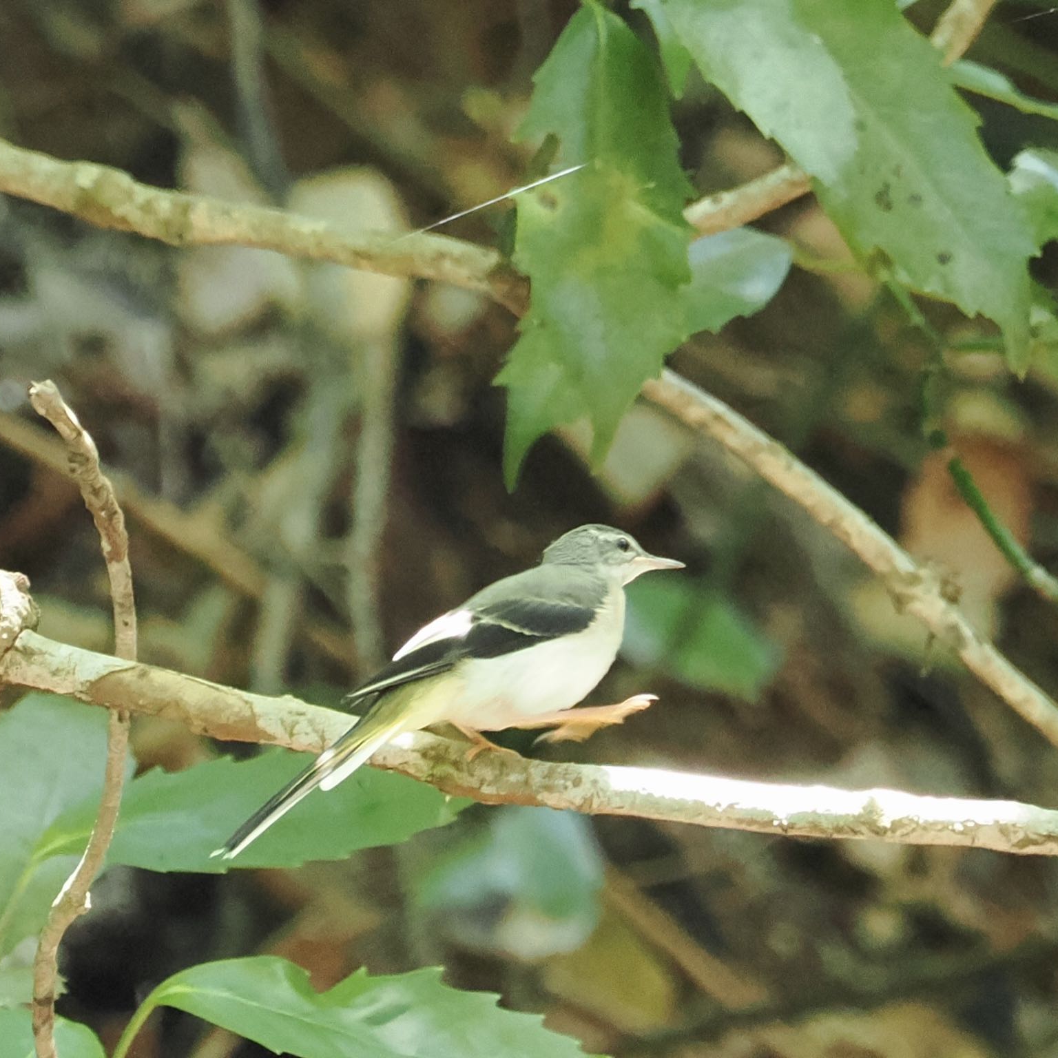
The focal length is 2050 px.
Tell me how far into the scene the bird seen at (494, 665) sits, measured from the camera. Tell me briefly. Around 24.6 in.
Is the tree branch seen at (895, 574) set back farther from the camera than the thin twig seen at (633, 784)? yes
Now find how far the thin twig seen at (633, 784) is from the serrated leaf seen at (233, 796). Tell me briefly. About 5.4 in apart.
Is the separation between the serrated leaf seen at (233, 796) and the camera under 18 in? no
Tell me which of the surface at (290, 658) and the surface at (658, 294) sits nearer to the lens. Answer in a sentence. The surface at (658, 294) is in front.
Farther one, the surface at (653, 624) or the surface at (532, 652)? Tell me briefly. Probably the surface at (653, 624).
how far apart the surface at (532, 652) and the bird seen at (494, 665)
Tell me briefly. Roughly 0.5 in in a straight line.
